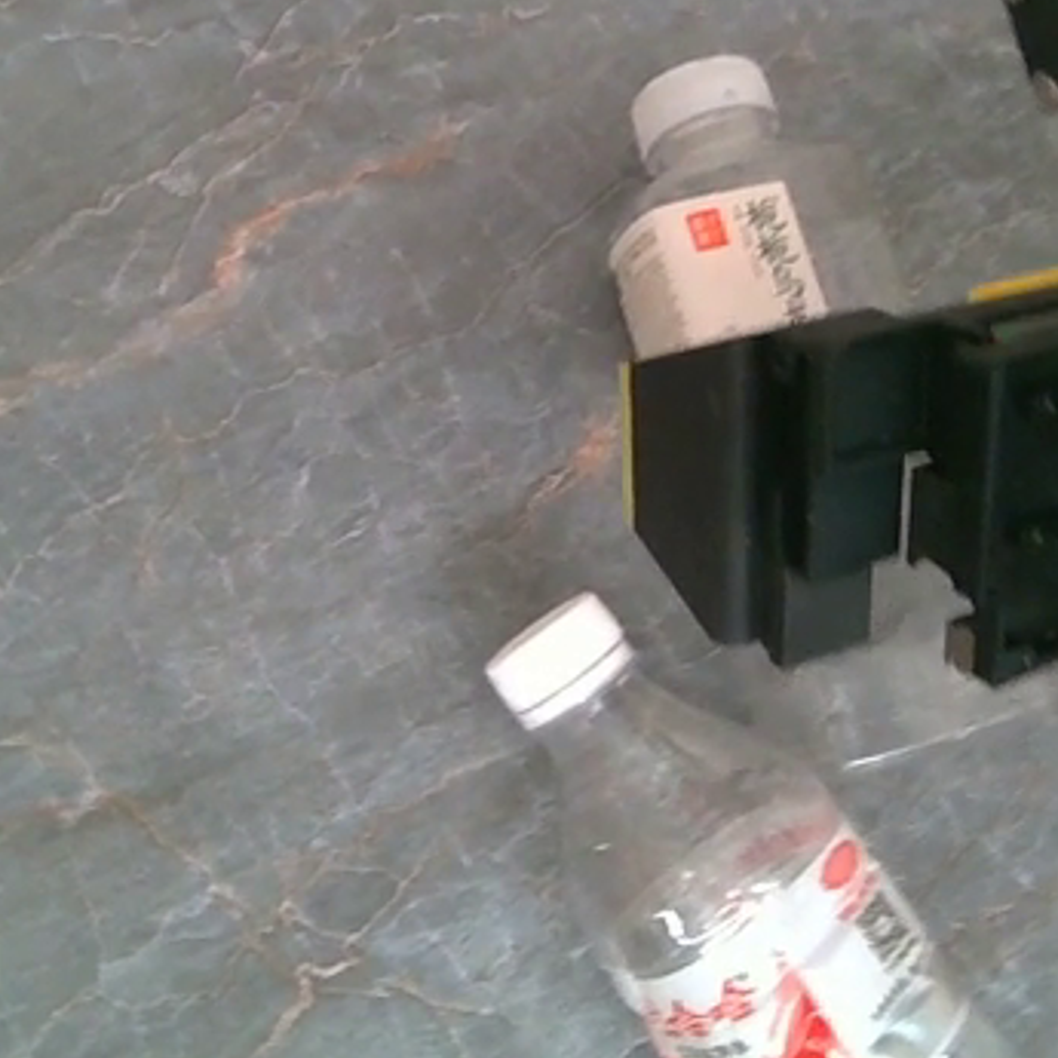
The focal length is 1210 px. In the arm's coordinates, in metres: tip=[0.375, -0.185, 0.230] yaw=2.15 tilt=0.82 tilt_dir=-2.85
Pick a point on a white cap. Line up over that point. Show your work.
White cap: pixel (568, 654)
Where the gripper would land: (279, 808)
Gap right in the image ≈ 0.059 m
Gap up in the image ≈ 0.032 m
Image right, in the arm's axes = (cos(yaw), sin(yaw)) = (cos(2.15), sin(2.15)) = (-0.547, 0.837)
Image up, in the arm's axes = (-sin(yaw), cos(yaw)) = (-0.837, -0.547)
Move = gap right · image right + gap up · image up = 0.059 · (-0.547, 0.837) + 0.032 · (-0.837, -0.547) = (-0.059, 0.032) m
New position = tip + move = (0.375, -0.185) + (-0.059, 0.032) = (0.316, -0.153) m
Distance to move = √((-0.059)² + 0.032²) = 0.067 m
Already lined up (within 0.02 m)? 0.067 ≥ 0.02, so no
